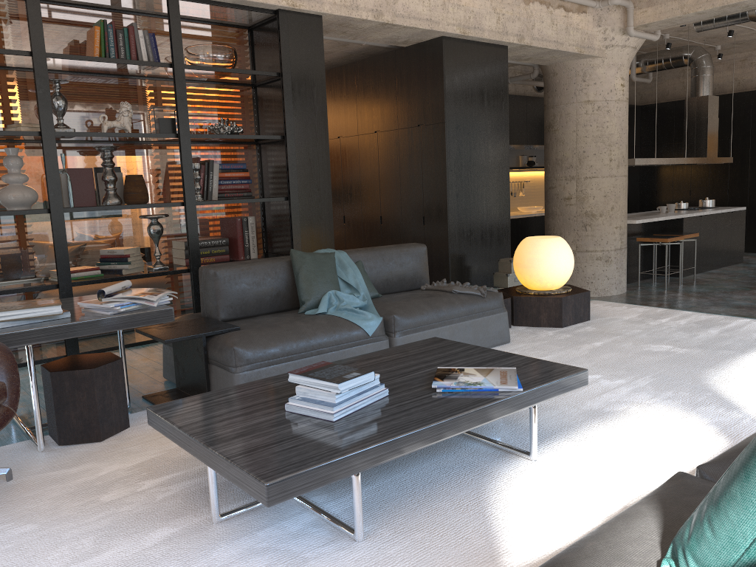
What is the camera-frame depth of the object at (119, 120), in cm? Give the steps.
Edge pixels: (98, 118), (132, 118)
Physical size across the view ~ 25.4 cm
Size in pixels = 132 - 98 = 34 px
Focal length ~ 650 px
Depth = focal length * physical size / size in pixels = 650 * 25.4 / 34 = 485.6 cm
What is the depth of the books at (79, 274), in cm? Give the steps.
Edge pixels: (50, 277), (100, 271)
Physical size across the view ~ 37.4 cm
Size in pixels = sqrt((100 - 50)**2 + (277 - 271)**2) = 50 px
Depth = focal length * physical size / size in pixels = 650 * 37.4 / 50 = 486.2 cm
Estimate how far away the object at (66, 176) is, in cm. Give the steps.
Edge pixels: (62, 153), (69, 207)
Physical size across the view ~ 39.9 cm
Size in pixels = sqrt((69 - 62)**2 + (207 - 153)**2) = 54 px
Depth = focal length * physical size / size in pixels = 650 * 39.9 / 54 = 480.3 cm
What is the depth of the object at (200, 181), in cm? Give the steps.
Edge pixels: (200, 161), (202, 200)
Physical size across the view ~ 31.4 cm
Size in pixels = sqrt((202 - 200)**2 + (200 - 161)**2) = 39 px
Depth = focal length * physical size / size in pixels = 650 * 31.4 / 39 = 523.3 cm
